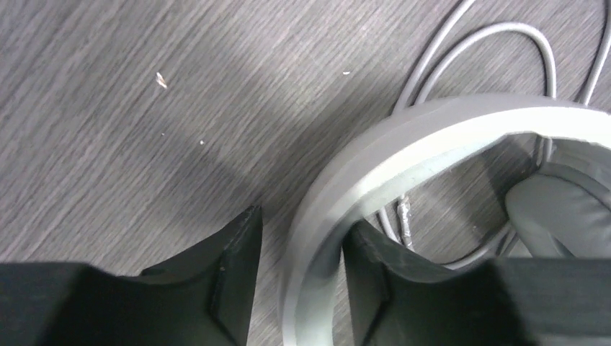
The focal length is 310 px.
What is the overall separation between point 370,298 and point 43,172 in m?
0.13

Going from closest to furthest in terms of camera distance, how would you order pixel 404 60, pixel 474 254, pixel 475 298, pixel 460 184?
pixel 475 298 < pixel 404 60 < pixel 460 184 < pixel 474 254

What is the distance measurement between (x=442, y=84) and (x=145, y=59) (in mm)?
131

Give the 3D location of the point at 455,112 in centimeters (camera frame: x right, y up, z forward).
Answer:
(5.0, 2.1, 10.3)

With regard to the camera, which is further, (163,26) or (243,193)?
(243,193)

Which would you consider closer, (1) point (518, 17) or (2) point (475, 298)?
(2) point (475, 298)

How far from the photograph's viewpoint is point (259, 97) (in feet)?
0.42

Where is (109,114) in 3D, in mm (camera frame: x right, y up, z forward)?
(-74, 23, 117)

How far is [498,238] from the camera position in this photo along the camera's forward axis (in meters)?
0.21

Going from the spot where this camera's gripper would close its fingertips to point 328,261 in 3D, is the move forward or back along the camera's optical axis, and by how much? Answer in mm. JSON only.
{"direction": "back", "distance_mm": 25}

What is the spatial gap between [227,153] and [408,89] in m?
0.09

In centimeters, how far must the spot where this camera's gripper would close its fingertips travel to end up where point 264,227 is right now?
2.0

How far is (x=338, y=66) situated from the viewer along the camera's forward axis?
0.437ft

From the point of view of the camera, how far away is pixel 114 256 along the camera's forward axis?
0.457 ft

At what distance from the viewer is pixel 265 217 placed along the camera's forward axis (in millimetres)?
152

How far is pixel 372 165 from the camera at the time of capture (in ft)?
0.35

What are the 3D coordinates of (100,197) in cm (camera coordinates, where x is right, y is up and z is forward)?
(-8.5, -0.9, 12.8)

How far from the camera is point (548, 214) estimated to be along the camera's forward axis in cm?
15.7

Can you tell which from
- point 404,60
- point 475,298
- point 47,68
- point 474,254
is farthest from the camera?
point 474,254

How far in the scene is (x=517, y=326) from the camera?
0.107 feet

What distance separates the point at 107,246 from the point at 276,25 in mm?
119

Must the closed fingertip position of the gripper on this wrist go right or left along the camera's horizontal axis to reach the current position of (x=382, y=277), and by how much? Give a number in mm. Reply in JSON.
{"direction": "right", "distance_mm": 21}

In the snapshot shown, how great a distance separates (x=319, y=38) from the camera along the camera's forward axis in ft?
0.41

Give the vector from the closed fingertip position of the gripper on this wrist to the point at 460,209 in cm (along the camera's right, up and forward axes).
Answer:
(9.5, -0.3, 3.6)

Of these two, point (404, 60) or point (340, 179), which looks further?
point (404, 60)

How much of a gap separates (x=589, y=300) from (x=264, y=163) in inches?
4.77

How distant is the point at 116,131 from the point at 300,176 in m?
0.08
